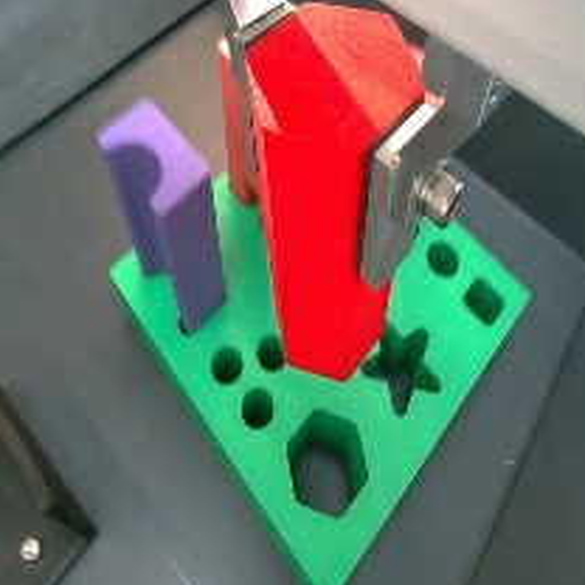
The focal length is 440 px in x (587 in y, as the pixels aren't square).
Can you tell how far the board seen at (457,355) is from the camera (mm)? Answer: 313 millimetres
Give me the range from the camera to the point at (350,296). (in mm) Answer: 150 millimetres
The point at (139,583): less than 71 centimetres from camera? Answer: Yes
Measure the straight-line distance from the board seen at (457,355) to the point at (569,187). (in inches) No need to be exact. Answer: 8 inches
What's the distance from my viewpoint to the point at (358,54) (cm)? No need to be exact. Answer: 12 centimetres
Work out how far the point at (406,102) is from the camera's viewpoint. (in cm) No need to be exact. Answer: 11 centimetres
